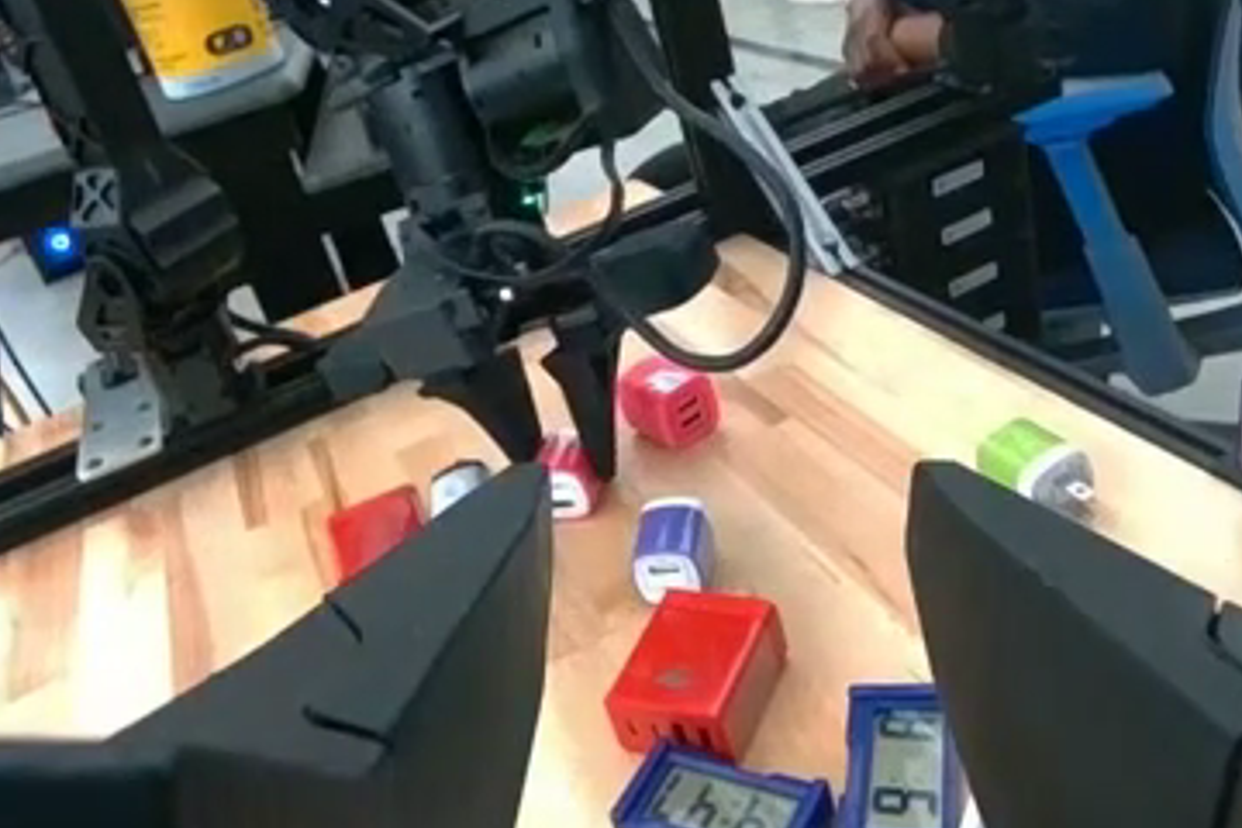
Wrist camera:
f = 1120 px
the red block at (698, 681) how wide ~4.9 cm
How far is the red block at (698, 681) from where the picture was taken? ~37.7 cm
